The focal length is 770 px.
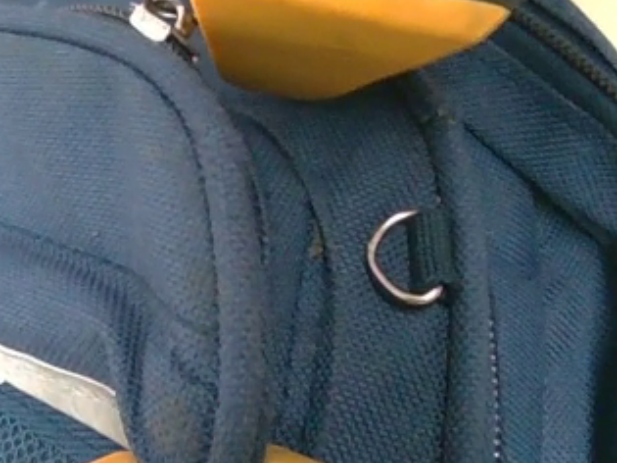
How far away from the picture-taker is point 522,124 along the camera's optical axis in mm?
132

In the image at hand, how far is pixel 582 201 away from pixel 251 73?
0.065 metres

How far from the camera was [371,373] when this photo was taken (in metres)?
0.110

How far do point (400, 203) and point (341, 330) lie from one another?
0.072 feet

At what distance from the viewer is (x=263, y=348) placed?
0.082m

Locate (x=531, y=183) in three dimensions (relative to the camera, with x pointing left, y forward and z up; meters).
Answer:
(-0.037, 0.137, 0.008)

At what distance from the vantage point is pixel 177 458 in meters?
0.079

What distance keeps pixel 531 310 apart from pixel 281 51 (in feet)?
0.214

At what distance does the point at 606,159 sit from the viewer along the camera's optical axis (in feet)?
0.437

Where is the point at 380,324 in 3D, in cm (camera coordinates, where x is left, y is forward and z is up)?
(-1.0, 11.3, -1.3)

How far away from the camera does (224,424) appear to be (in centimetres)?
7.8

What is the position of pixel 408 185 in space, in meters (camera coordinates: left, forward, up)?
(-0.015, 0.120, 0.007)

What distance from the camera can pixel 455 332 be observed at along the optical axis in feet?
0.373

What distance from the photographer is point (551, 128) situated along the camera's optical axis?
0.434ft

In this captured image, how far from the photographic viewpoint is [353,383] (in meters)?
0.109
